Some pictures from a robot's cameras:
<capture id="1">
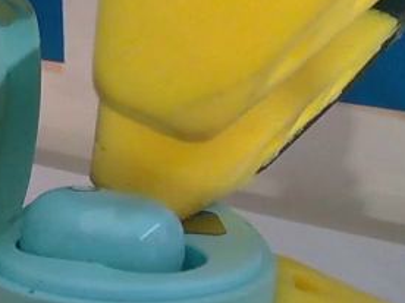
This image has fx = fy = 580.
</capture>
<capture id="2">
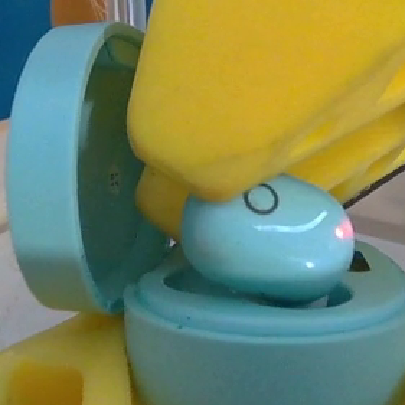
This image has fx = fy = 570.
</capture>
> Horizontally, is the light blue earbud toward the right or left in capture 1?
left
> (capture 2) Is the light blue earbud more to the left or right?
right
